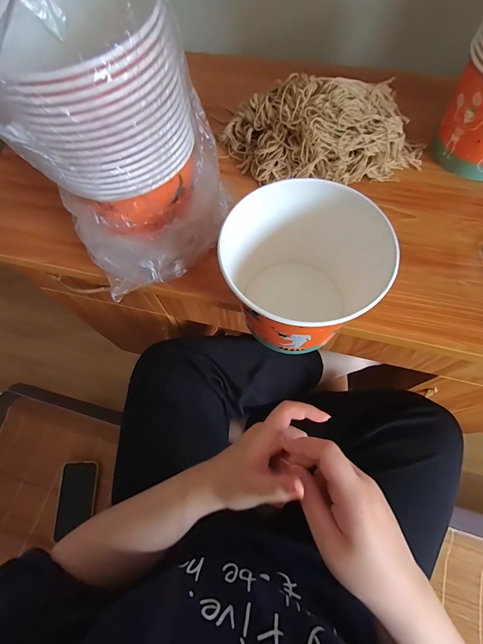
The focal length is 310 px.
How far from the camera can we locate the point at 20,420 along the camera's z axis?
2.197 ft

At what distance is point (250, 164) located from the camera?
0.50 metres

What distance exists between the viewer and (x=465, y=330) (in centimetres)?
38.6

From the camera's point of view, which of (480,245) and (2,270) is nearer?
(480,245)

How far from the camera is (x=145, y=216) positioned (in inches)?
14.03

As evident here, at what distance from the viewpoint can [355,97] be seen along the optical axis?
0.43m

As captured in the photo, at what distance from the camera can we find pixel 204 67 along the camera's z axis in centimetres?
69.1

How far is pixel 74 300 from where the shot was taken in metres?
0.65

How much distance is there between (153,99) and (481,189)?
0.48 meters

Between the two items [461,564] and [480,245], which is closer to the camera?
[480,245]

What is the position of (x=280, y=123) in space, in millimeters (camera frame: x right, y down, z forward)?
(59, -297, 459)

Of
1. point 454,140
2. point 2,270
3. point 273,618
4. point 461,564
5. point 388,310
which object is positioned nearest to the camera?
point 273,618

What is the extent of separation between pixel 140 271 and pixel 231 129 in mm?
294

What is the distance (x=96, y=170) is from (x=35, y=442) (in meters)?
0.62

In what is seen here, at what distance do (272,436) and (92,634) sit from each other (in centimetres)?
20.9

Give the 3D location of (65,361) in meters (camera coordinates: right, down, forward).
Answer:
(-0.975, 0.218, 1.706)

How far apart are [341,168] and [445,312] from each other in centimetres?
24.9

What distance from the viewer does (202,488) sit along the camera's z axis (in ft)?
1.05

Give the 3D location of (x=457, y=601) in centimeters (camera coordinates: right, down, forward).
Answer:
(38.3, 49.6, 54.6)

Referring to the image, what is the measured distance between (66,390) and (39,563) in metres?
1.58

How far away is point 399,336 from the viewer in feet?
1.31

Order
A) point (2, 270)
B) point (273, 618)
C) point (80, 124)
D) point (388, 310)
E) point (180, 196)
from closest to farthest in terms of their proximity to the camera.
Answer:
point (80, 124)
point (273, 618)
point (180, 196)
point (388, 310)
point (2, 270)

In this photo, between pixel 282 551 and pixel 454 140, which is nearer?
pixel 282 551
